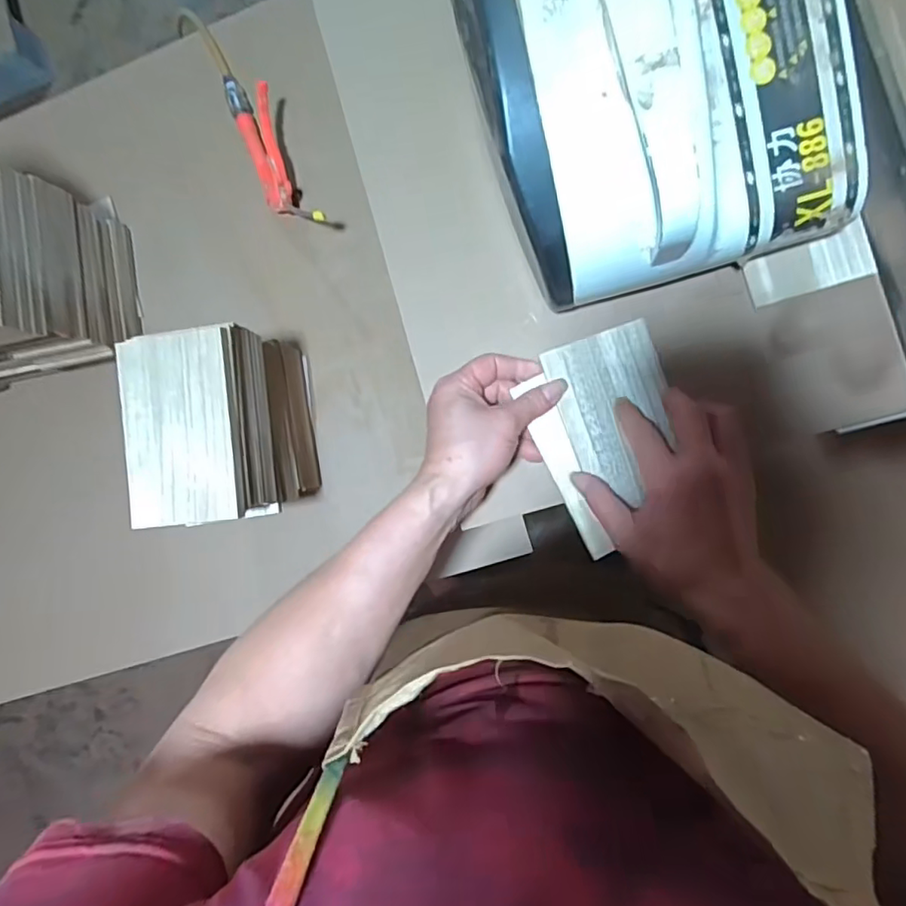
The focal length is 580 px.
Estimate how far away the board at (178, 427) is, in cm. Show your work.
Opposite edges: (170, 332), (188, 527)
Actual size ≈ 16.3 cm
Apparent size = √((188 − 170)² + (527 − 332)²) = 196 px
Depth = focal length × actual size ÷ apparent size = 580 × 16.3 ÷ 196 = 48.2 cm
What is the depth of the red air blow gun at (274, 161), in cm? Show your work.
Opposite edges: (231, 75), (301, 218)
Actual size ≈ 18.3 cm
Apparent size = √((301 − 231)² + (218 − 75)²) = 159 px
Depth = focal length × actual size ÷ apparent size = 580 × 18.3 ÷ 159 = 66.8 cm
